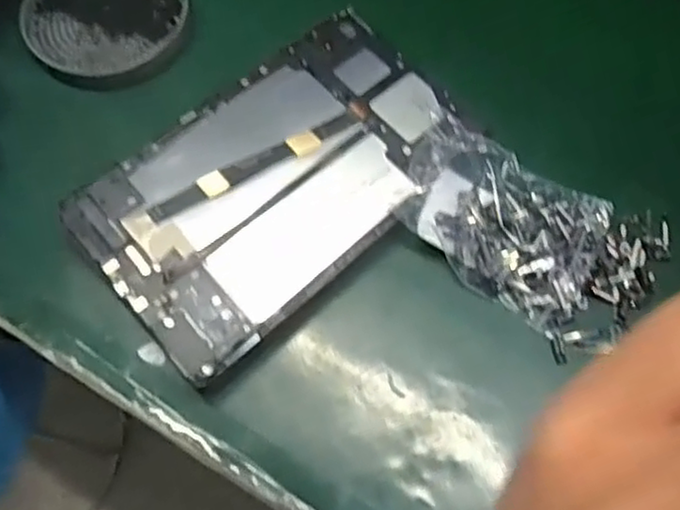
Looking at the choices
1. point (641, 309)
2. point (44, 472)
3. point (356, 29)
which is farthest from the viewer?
point (44, 472)

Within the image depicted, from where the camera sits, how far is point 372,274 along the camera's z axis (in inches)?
18.03

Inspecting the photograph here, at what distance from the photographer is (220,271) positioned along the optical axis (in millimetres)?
426

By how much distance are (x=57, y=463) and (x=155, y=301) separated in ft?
2.67

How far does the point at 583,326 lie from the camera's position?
416 mm

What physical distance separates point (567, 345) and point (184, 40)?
0.35 m

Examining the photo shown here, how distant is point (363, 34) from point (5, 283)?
284mm

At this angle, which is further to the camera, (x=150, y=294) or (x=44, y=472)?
(x=44, y=472)

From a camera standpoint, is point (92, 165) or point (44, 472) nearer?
point (92, 165)

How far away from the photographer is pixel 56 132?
497mm

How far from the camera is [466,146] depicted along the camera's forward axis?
16.73 inches

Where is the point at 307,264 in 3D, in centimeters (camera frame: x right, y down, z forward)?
(-1.8, 0.5, 42.4)

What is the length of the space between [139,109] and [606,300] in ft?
1.17

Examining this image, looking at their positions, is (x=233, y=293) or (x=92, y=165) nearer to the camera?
(x=233, y=293)

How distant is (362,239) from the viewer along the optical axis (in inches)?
16.82

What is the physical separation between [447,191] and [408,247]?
4.5cm

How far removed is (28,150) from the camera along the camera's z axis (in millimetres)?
495

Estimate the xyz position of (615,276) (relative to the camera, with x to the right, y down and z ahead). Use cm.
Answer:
(17.8, 1.4, 42.5)

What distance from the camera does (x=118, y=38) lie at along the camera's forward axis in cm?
51.5

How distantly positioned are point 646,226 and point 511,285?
104mm

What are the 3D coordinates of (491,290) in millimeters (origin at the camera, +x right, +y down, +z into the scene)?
(96, 22, 424)

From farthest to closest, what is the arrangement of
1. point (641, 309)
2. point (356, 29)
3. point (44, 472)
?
point (44, 472) → point (356, 29) → point (641, 309)

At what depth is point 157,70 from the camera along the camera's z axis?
51.4cm
